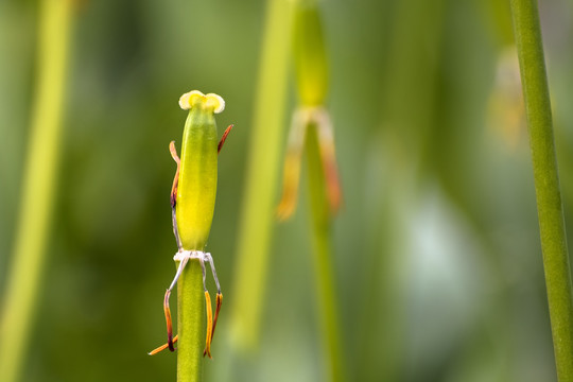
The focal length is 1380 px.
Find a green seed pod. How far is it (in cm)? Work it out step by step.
Position in the image: (197, 169)
Opposite edges: (193, 249), (202, 94)
Span in pixels = √((202 − 193)² + (249 − 94)²) = 155 px
Actual span ≈ 3.2 cm
Distance from the camera = focal length × actual span / span in pixels = 1380 × 3.2 / 155 = 28.5 cm
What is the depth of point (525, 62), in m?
0.258
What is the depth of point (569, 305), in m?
0.263
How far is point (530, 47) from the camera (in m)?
0.258
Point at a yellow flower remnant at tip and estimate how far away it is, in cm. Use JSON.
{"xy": [202, 101], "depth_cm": 28.8}
